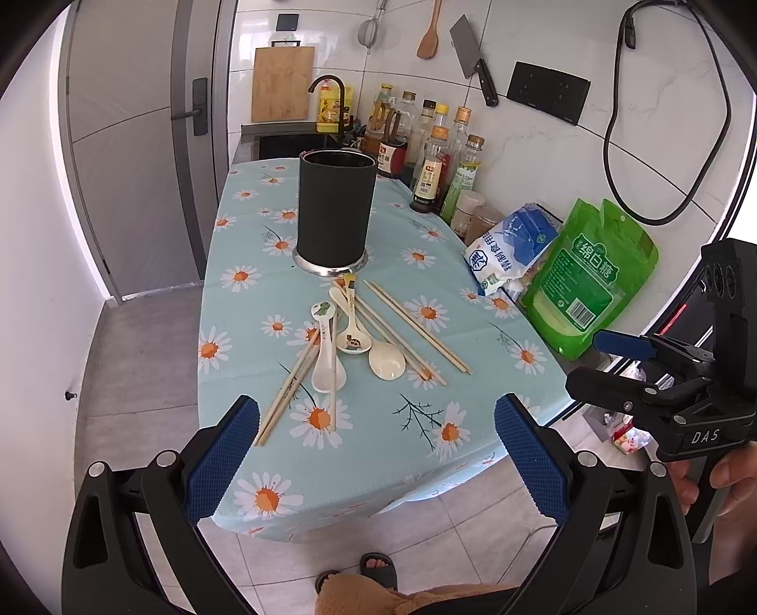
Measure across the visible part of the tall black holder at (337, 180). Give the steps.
Actual size ~ 9.8 cm
Edge pixels: (298, 210), (369, 215)
Size in the image = sqrt((369 - 298)**2 + (215 - 210)**2) = 71 px
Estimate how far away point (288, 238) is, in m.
0.481
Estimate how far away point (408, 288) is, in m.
0.438
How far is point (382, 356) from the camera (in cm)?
33.1
